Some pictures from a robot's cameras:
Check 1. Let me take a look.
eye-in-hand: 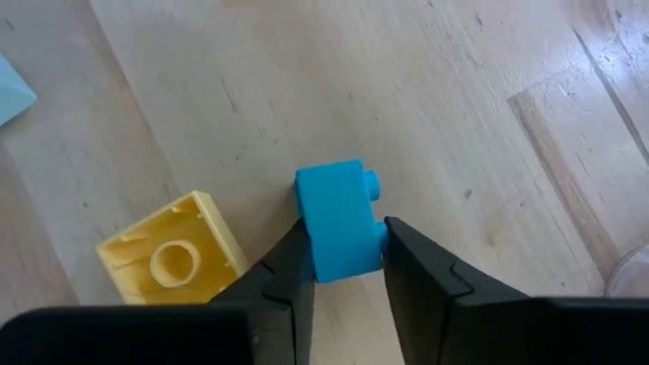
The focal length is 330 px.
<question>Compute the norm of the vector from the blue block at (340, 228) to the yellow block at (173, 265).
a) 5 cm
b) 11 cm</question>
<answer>a</answer>
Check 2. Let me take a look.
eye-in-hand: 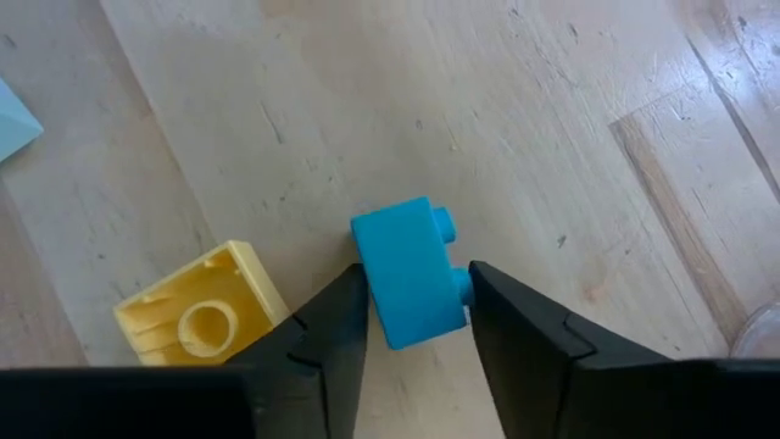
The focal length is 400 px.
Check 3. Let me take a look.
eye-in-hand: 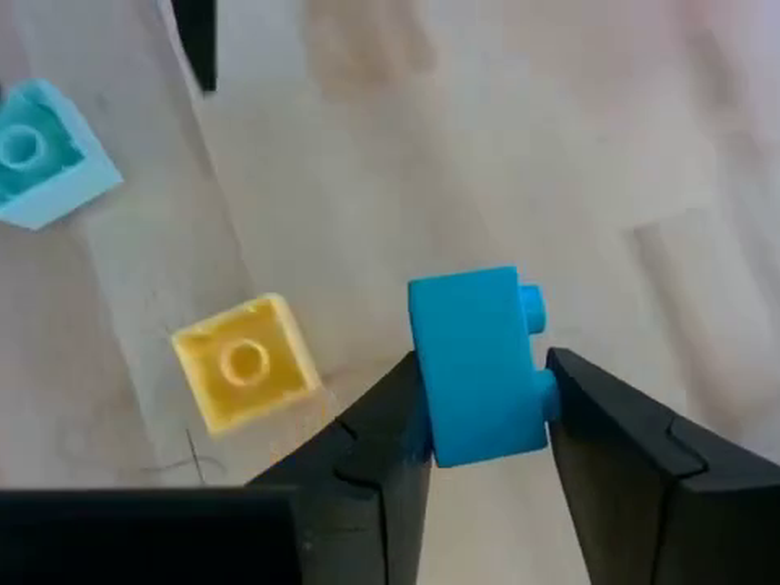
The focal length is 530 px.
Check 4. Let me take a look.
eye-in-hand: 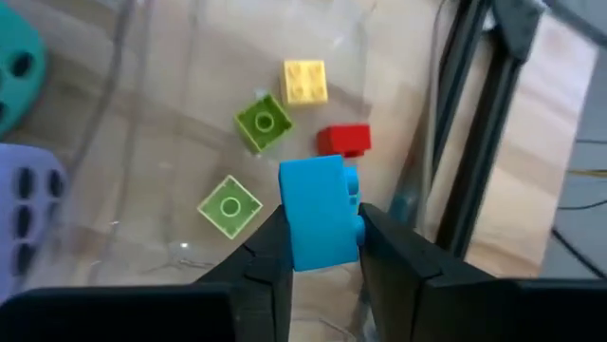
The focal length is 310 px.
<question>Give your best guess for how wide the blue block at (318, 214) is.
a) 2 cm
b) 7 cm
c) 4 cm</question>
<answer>a</answer>
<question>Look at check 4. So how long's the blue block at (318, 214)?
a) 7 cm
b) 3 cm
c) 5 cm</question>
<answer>b</answer>
